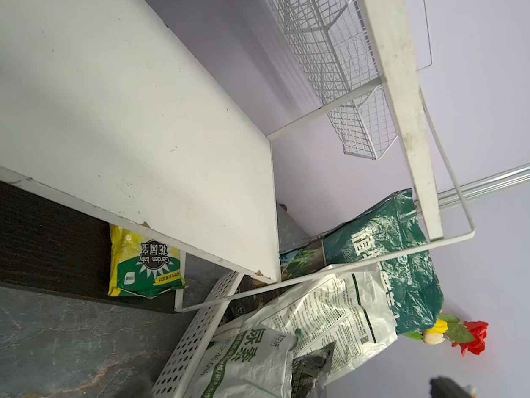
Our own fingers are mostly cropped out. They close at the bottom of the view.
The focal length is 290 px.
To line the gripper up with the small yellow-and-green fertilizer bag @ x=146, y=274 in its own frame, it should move 16.9cm to the left and 11.0cm down.
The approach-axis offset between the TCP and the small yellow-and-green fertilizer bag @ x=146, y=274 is 22.3cm.
